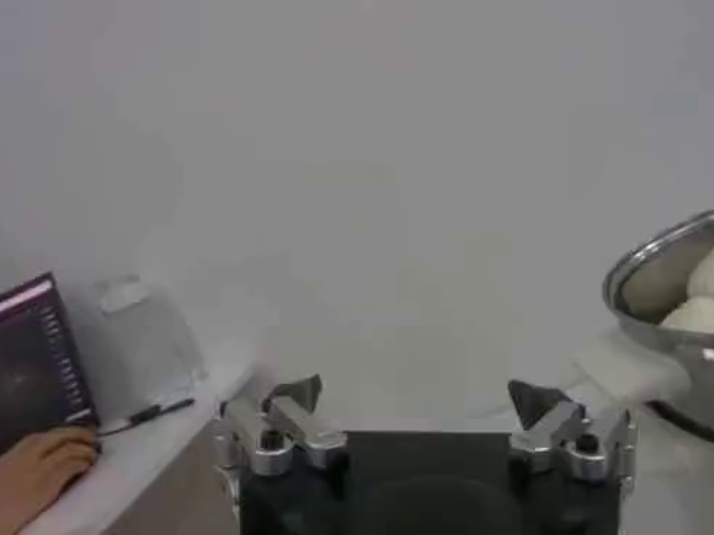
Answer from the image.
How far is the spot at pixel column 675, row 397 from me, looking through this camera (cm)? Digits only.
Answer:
27.4
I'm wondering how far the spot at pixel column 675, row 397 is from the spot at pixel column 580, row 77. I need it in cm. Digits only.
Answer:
45.4
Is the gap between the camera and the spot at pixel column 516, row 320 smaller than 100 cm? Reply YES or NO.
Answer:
YES
